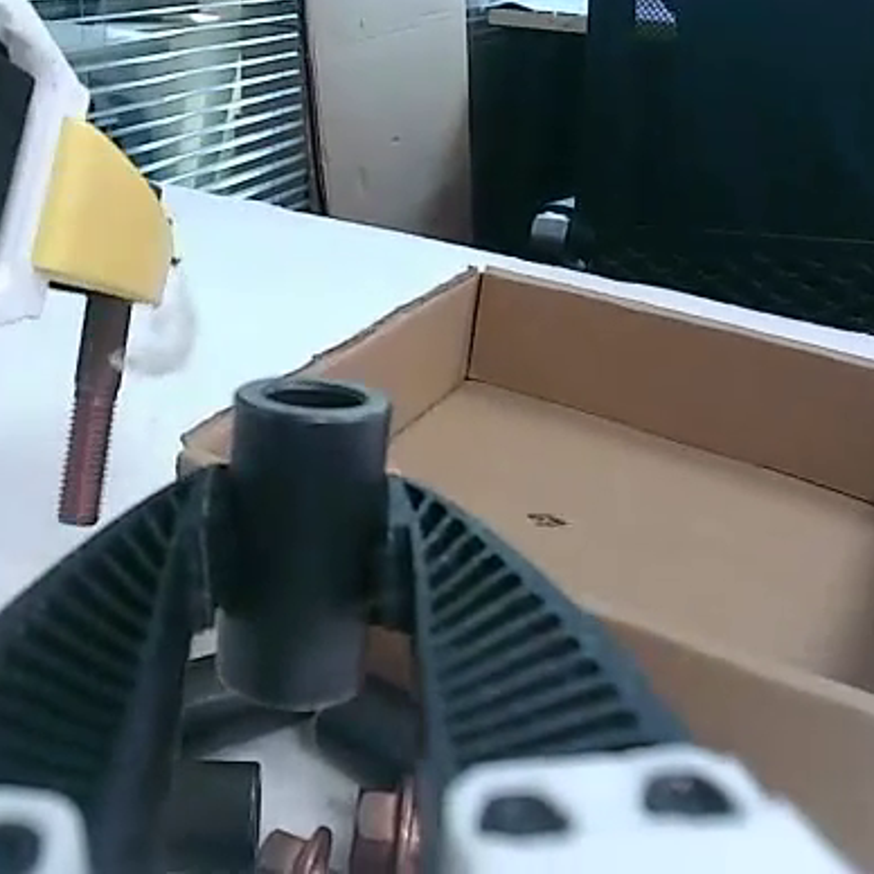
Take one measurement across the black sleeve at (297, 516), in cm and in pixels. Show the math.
Actual size ≈ 4.2 cm
Opposite edges: (293, 713), (300, 377)
Size in the image = sqrt((300 - 293)^2 + (713 - 377)^2) = 336 px
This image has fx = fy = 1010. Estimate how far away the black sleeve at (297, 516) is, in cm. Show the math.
Depth = focal length * actual size / size in the image = 1010 * 4.2 / 336 = 12.6 cm
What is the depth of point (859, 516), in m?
0.296
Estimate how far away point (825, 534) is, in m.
0.286
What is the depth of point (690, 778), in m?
0.079
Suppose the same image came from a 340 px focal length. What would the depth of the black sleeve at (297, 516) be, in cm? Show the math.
Depth = focal length * actual size / size in the image = 340 * 4.2 / 336 = 4.2 cm
